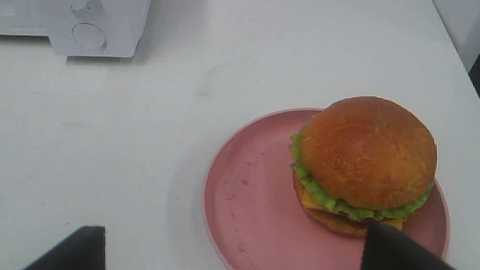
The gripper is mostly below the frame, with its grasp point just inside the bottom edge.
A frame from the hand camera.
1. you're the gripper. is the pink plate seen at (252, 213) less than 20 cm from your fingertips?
no
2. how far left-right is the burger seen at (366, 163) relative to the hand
From here, 0.101 m to the right.
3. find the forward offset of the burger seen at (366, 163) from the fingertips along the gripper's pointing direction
The burger seen at (366, 163): 0.193 m.
